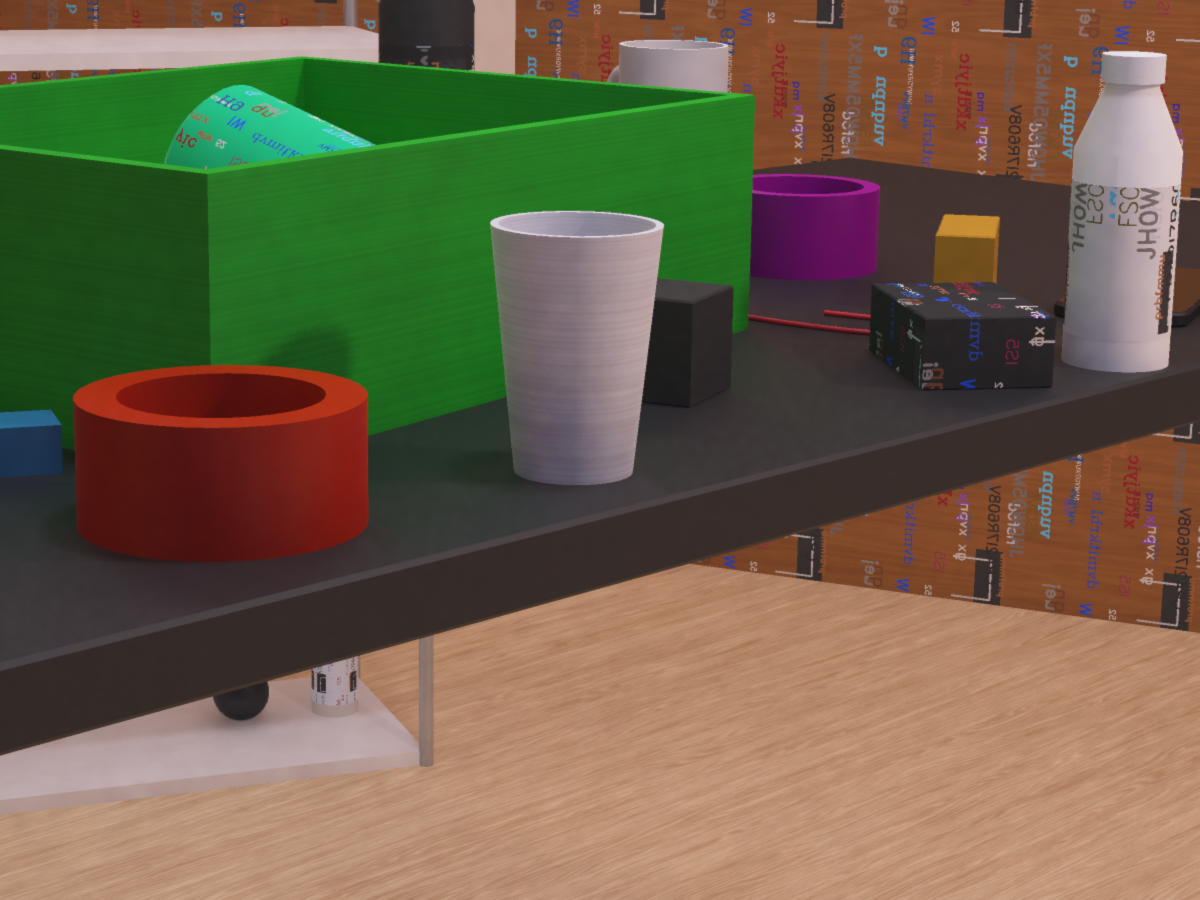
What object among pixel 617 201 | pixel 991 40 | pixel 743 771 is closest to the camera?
pixel 617 201

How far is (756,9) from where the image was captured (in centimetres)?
363.4

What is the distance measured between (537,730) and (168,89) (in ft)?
6.022

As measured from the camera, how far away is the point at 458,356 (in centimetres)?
115.0

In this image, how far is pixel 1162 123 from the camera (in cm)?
124.3

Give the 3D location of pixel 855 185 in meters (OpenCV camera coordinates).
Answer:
(0.150, -0.156, 1.547)

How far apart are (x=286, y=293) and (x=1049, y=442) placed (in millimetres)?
367

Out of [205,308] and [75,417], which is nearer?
[75,417]

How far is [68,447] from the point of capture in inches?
42.27

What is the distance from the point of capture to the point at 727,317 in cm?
119.6

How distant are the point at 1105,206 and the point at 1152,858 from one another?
167.0 cm

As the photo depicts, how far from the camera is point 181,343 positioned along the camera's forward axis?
1.026m

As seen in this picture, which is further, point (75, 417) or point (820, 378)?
point (820, 378)

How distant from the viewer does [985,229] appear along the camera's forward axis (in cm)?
140.8

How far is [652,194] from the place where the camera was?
125.8cm

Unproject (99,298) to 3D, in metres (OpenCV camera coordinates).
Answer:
(-0.199, -0.060, 1.048)

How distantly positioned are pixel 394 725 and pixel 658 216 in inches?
75.00

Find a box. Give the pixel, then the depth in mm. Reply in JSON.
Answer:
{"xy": [962, 336], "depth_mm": 1209}
